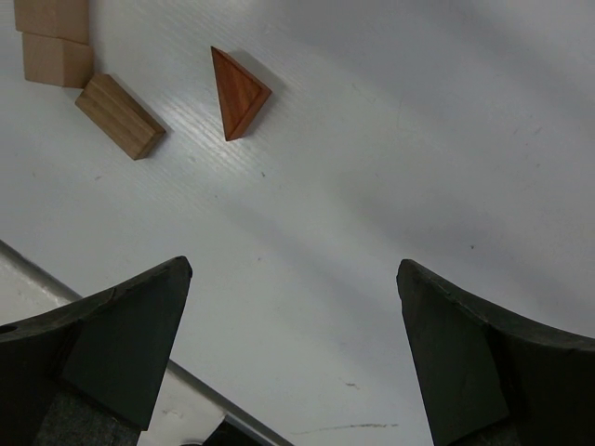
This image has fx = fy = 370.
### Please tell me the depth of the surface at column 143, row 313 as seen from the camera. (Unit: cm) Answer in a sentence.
Looking through the camera, the surface at column 143, row 313 is about 11.0 cm away.

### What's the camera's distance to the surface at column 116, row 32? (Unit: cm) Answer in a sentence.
Relative to the camera, the surface at column 116, row 32 sits at a depth of 26.0 cm.

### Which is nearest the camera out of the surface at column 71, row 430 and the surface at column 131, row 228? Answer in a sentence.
Of the surface at column 71, row 430 and the surface at column 131, row 228, nearest the camera position is the surface at column 71, row 430.

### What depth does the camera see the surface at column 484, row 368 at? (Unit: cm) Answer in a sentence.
Judging by eye, the surface at column 484, row 368 is 7.7 cm from the camera.

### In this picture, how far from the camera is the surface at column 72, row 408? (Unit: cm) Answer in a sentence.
Measured from the camera, the surface at column 72, row 408 is 7.7 cm away.

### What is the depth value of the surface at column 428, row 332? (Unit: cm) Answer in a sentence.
In camera coordinates, the surface at column 428, row 332 has a depth of 11.2 cm.

